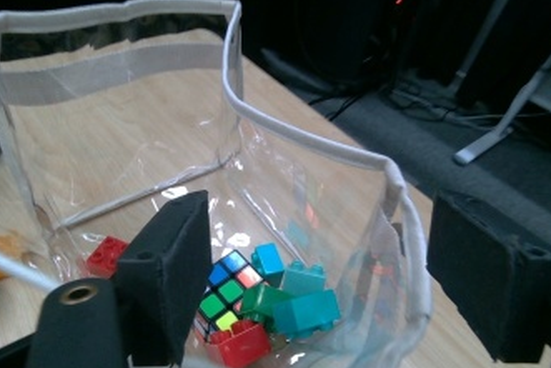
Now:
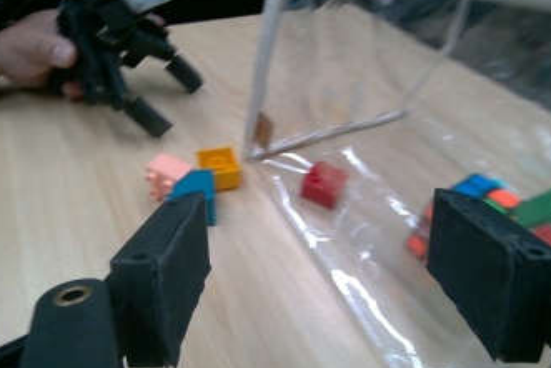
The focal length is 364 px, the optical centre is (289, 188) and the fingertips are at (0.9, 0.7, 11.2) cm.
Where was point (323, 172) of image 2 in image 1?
[108, 251]
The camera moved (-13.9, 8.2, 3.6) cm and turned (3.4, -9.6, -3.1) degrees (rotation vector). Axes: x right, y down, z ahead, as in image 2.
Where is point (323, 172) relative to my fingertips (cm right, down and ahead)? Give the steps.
Match in image 1: (108, 251)
Lens distortion: small
With the camera's turn undone = (108, 251) rotated by (-3.4, 9.6, 3.1) degrees = (174, 261)
Parallax in x = 174 - 323 = -149 px
Pixels from centre = 174 - 289 = -115 px
Depth = (focal length * move right - pixels from centre * move ahead) / parallax = (364 * (-13.9) - (-115) * 3.6) / (-149) = (-5059.6 - (-414)) / (-149) = -4645.6 / (-149) = 31.2 cm
Right of the camera = (x - centre x) * depth / focal length = (323 - 289) * 31.2 / 364 = 2.9 cm
Down from the camera = (y - centre y) * depth / focal length = (172 - 188) * 31.2 / 364 = -1.4 cm
From the fingertips = (right, down, depth) - fingertips = (2.9, -1.4, 31.2) - (0.9, 0.7, 11.2) = (2.0, -2.1, 20.0) cm
Between the fingers? no
